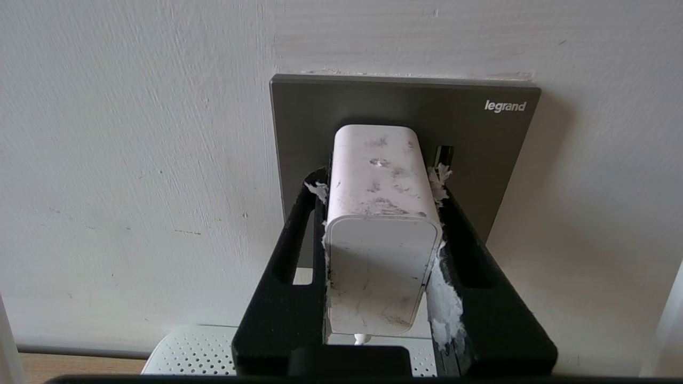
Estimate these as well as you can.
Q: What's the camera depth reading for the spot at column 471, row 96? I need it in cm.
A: 11.0
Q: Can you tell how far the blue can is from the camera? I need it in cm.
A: not in this picture
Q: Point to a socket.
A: column 481, row 128
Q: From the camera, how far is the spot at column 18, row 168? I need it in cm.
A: 14.6
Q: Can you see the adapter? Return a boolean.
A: true
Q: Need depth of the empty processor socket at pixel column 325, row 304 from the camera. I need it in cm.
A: not found
